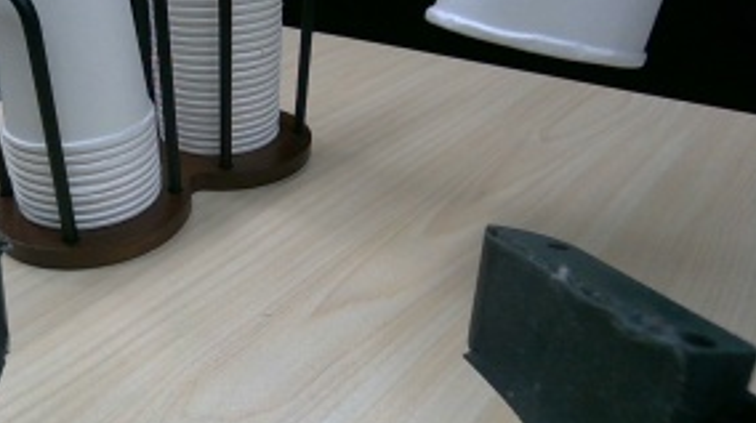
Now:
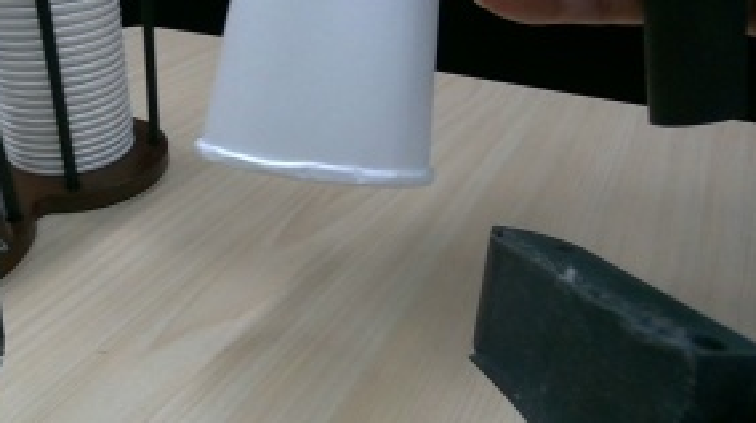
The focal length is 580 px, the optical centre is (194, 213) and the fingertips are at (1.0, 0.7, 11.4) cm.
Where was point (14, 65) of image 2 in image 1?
[189, 50]
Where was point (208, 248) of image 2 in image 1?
[359, 231]
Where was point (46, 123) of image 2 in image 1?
[210, 106]
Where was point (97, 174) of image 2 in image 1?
[247, 157]
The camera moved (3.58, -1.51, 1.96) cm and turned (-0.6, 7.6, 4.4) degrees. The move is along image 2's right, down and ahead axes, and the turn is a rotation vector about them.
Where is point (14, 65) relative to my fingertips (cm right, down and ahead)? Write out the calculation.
In image 1: (189, 50)
Lens distortion: small
With the camera's turn undone = (189, 50) rotated by (0.6, -7.6, -4.4) degrees = (98, 45)
Disparity in x = 98 - 14 = 84 px
Pixels from centre = 98 - 194 = -96 px
Depth = (focal length × move right - pixels from centre × move ahead) / disparity = (580 × 3.58 - (-96) × 1.96) / 84 = (2076.4 - (-188.16)) / 84 = 2264.56 / 84 = 27.0 cm
Right of the camera = (x - centre x) × depth / focal length = (14 - 194) × 27.0 / 580 = -8.4 cm
Down from the camera = (y - centre y) × depth / focal length = (65 - 213) × 27.0 / 580 = -6.9 cm
Offset = (right, down, depth) - fingertips = (-8.4, -6.9, 27.0) - (1.0, 0.7, 11.4) = (-9.4, -7.6, 15.6) cm
Between the fingers? no
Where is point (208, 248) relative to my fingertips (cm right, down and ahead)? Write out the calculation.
In image 1: (359, 231)
Lens distortion: small
With the camera's turn undone = (359, 231) rotated by (0.6, -7.6, -4.4) degrees = (279, 215)
Disparity in x = 279 - 208 = 71 px
Pixels from centre = 279 - 194 = 85 px
Depth = (focal length × move right - pixels from centre × move ahead) / disparity = (580 × 3.58 - 85 × 1.96) / 71 = (2076.4 - 166.6) / 71 = 1909.8 / 71 = 26.9 cm
Right of the camera = (x - centre x) × depth / focal length = (208 - 194) × 26.9 / 580 = 0.6 cm
Down from the camera = (y - centre y) × depth / focal length = (248 - 213) × 26.9 / 580 = 1.6 cm
Offset = (right, down, depth) - fingertips = (0.6, 1.6, 26.9) - (1.0, 0.7, 11.4) = (-0.4, 0.9, 15.5) cm
Between the fingers? no
